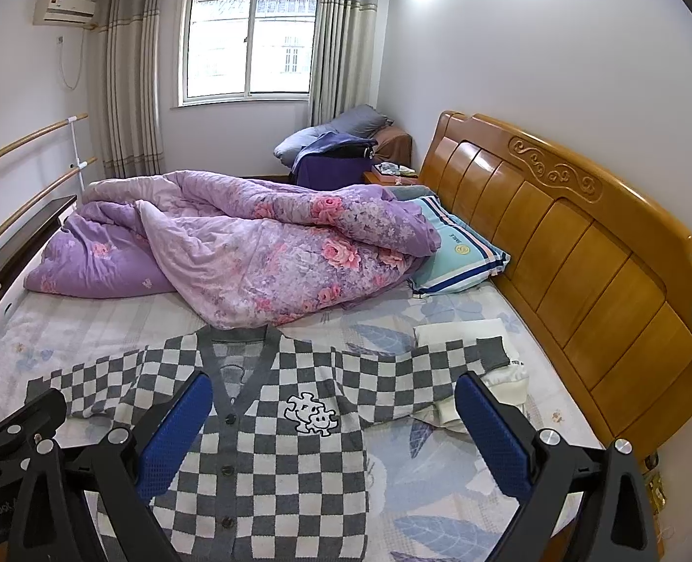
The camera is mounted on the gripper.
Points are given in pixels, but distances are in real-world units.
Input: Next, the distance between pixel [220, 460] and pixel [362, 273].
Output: 63.0 centimetres.
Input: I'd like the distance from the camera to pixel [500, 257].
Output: 104.8 centimetres.
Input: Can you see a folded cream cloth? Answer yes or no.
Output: Yes.
